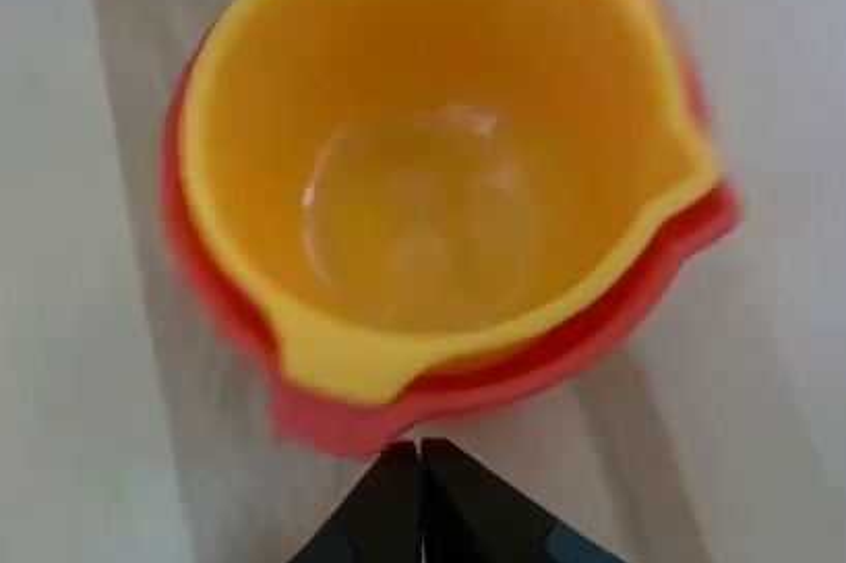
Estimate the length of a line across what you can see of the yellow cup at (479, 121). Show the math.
Actual span ~ 7.5 cm
Edge pixels: (204, 240), (666, 41)
Apparent span = sqrt((666 - 204)**2 + (240 - 41)**2) = 503 px
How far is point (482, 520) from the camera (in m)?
0.075
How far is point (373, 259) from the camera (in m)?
0.140
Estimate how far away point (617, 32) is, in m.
0.103
